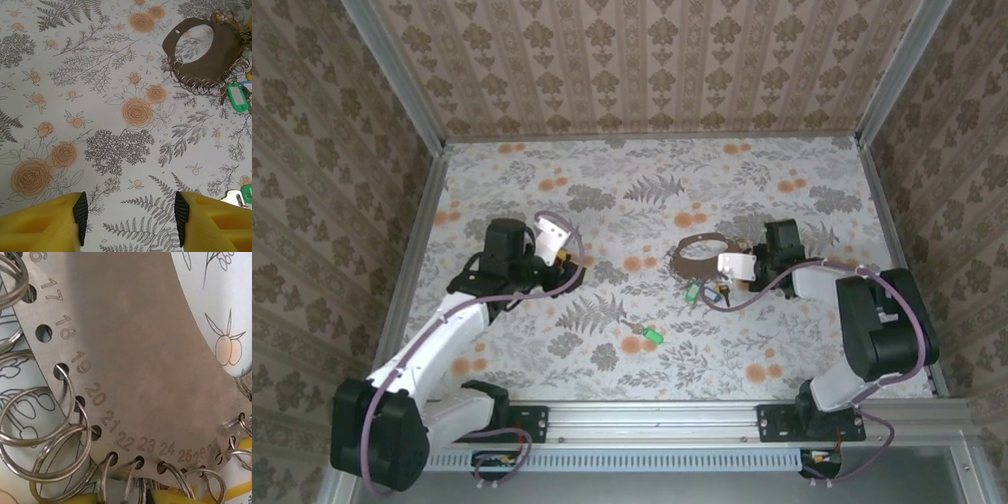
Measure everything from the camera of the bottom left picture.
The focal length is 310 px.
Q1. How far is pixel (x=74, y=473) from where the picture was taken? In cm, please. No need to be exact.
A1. 9

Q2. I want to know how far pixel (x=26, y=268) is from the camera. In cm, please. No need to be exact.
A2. 7

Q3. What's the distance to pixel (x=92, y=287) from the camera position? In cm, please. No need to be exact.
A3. 8

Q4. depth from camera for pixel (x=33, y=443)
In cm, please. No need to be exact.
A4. 8

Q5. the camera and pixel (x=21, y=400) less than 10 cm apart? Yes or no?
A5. Yes

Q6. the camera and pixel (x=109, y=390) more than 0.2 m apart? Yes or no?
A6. No

